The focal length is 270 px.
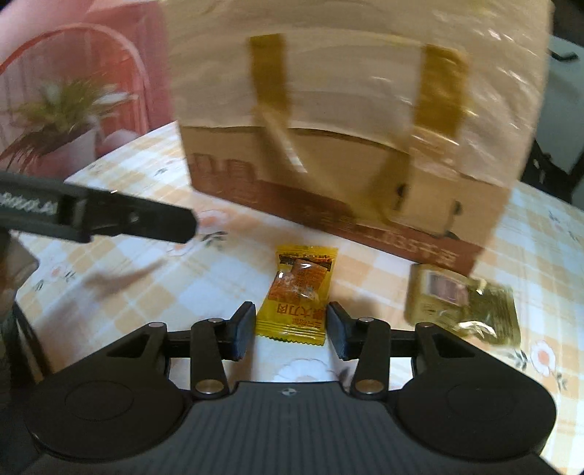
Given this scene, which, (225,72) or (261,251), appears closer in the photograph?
(225,72)

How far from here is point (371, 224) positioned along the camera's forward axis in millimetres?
200

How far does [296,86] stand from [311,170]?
0.210 ft

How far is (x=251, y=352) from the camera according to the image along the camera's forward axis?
15.5 centimetres

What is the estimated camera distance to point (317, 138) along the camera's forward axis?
175 mm

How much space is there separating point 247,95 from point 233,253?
0.124 m

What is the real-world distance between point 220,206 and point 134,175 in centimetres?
18.1

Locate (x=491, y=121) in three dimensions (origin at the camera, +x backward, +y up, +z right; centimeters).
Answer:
(-10.9, 6.7, 11.1)

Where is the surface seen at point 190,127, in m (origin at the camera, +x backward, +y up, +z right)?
(-0.229, 0.108, -0.094)

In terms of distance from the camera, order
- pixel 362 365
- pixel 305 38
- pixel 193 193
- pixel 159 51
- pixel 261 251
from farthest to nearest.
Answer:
pixel 159 51 > pixel 193 193 > pixel 261 251 > pixel 305 38 > pixel 362 365

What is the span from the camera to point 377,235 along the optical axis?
0.668ft

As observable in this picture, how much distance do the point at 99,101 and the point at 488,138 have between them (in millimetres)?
627

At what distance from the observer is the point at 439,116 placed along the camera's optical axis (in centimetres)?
12.5

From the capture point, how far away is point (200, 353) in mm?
71

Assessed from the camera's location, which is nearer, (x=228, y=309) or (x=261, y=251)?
(x=228, y=309)

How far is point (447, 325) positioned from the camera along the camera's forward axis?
0.498ft

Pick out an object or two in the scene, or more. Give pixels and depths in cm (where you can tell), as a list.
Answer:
- green-gold packet (462, 303): 16.2 cm
- yellow snack packet (298, 298)

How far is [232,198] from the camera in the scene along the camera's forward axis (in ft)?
0.868
